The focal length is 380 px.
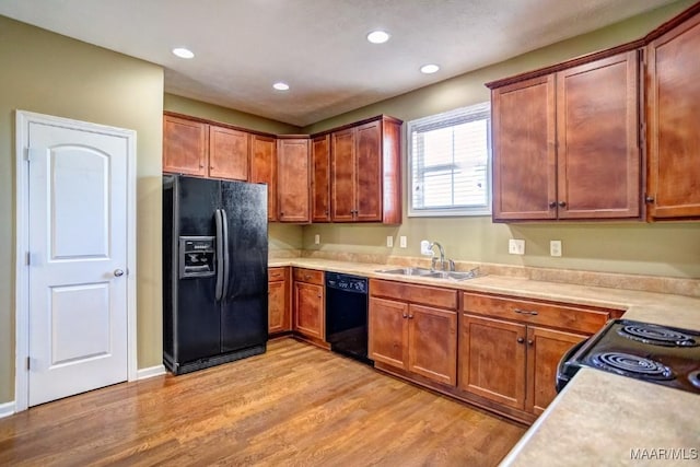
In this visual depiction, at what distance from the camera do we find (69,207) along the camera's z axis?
9.14 ft

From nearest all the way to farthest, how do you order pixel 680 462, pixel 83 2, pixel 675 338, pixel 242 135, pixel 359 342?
pixel 680 462 → pixel 675 338 → pixel 83 2 → pixel 359 342 → pixel 242 135

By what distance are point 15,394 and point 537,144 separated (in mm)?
3956

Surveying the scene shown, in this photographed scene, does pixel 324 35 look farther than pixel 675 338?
Yes

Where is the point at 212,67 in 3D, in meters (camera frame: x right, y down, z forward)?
(-1.19, -1.44, 3.28)

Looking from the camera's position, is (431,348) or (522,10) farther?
(431,348)

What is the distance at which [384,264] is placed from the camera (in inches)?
161

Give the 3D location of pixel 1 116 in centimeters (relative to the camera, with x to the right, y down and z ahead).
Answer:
(-233, -78, 253)

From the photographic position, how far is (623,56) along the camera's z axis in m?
2.24

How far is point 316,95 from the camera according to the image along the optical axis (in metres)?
4.02

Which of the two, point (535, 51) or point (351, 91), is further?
point (351, 91)

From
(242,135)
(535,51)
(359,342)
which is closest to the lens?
(535,51)

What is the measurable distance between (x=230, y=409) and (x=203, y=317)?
1009 mm

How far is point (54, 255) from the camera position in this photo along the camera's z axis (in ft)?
8.98

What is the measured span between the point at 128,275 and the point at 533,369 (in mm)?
3072

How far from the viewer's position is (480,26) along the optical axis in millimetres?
2598

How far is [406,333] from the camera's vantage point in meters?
3.07

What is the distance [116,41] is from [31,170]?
1.12 m

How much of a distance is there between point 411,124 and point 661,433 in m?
3.41

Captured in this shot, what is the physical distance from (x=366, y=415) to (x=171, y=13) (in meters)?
2.96

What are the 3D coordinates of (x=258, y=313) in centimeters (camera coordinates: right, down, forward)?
(-91, 79, 375)

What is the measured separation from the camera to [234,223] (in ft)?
11.7

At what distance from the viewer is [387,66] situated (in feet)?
10.7
